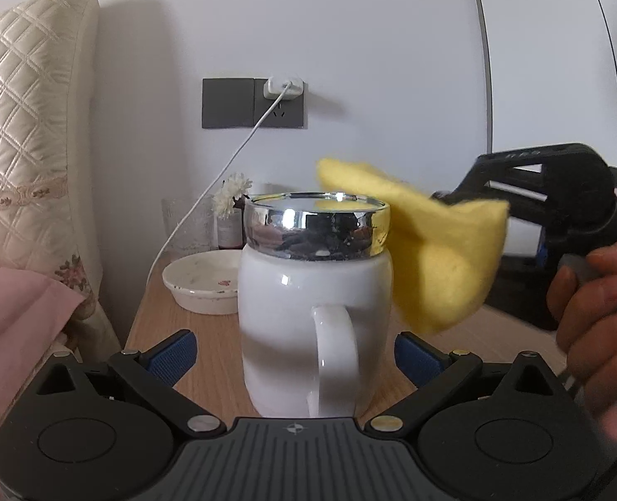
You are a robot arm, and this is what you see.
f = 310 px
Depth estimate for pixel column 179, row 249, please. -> Depth: 16.0 in.
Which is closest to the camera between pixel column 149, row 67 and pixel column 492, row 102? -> Pixel column 149, row 67, I think.
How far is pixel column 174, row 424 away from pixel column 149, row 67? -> About 20.5 in.
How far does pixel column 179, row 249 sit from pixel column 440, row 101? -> Estimated: 22.8 in.
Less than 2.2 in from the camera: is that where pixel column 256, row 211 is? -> no
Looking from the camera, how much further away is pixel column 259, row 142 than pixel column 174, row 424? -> It's 17.0 in farther away.
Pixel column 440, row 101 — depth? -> Maybe 22.1 in.
